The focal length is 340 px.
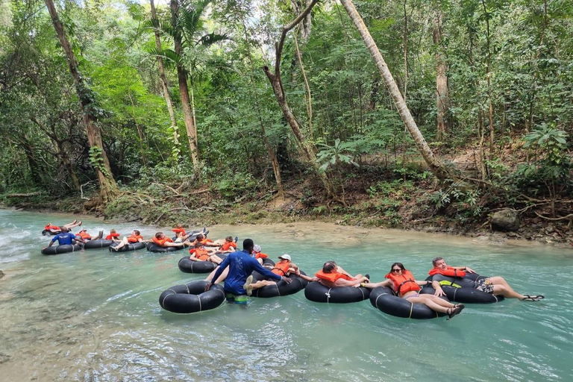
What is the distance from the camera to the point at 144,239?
502 inches

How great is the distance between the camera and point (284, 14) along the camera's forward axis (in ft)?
46.2

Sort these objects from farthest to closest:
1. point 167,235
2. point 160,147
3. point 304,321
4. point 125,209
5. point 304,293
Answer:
point 160,147 → point 125,209 → point 167,235 → point 304,293 → point 304,321

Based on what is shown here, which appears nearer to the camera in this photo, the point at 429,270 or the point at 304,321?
the point at 304,321

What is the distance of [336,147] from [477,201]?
457 cm

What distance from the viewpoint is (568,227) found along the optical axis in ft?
28.2

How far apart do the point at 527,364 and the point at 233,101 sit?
1557 cm

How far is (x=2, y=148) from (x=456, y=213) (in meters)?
25.4

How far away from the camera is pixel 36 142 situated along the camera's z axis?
73.3 feet

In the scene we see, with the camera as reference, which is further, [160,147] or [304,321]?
[160,147]

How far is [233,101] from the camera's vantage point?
677 inches

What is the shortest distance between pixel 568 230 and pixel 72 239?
14534mm

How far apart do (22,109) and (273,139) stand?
48.0 ft

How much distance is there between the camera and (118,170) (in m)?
23.0

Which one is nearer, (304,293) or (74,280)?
(304,293)

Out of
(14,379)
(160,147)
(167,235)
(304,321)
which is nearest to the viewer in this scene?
(14,379)

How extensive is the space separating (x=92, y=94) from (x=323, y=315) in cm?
1701

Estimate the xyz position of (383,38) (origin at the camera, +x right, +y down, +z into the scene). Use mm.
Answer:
(3569, -5636, 12664)

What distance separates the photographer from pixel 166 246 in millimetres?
10828

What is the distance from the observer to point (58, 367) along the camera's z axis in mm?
4324

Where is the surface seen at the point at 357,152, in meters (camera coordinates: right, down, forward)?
(2.68, -1.44, 12.88)

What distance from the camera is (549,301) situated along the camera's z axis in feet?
18.7

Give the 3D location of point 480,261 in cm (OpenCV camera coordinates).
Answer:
(442, 161, 782)
